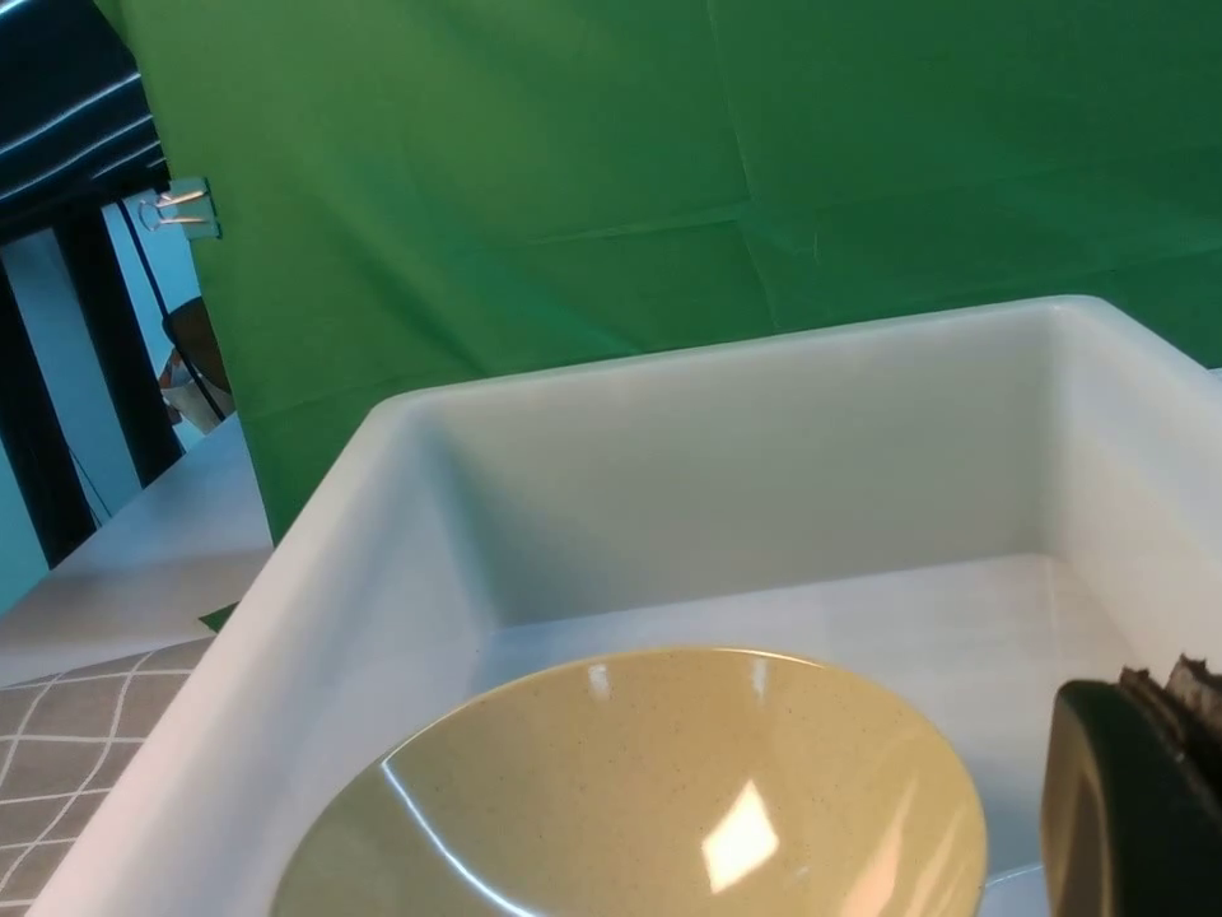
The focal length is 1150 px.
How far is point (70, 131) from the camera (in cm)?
93.6
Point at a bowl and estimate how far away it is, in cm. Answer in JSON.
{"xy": [662, 781], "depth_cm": 45.1}
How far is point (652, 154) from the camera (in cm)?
65.3
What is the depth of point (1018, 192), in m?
0.652
